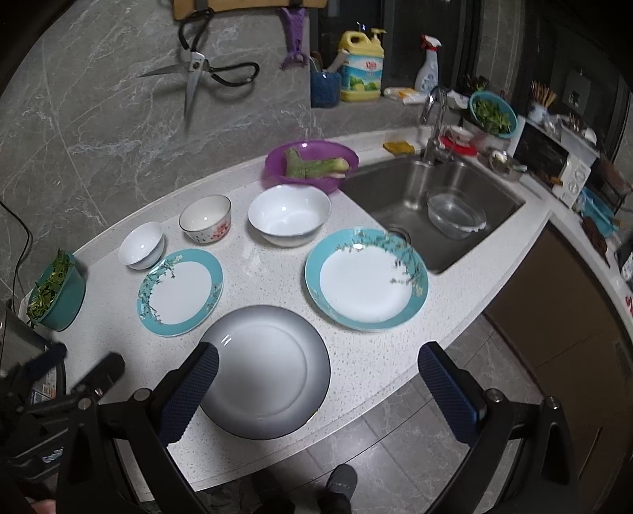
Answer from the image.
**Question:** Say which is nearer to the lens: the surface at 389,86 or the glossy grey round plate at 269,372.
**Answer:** The glossy grey round plate at 269,372 is nearer.

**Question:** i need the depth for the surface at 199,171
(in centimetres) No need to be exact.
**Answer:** The depth is 49 cm.

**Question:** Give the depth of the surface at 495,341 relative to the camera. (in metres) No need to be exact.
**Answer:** Around 1.11 m.

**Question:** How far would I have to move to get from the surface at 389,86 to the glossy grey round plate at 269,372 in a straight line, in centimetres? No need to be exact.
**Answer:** It's about 96 cm.

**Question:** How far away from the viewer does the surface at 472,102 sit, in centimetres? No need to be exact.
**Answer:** I'd say 78 cm.

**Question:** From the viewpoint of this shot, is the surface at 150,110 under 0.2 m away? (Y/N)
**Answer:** N.

